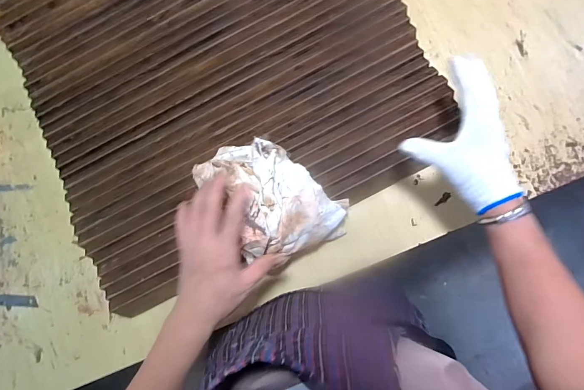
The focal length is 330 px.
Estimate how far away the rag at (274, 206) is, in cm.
43.1
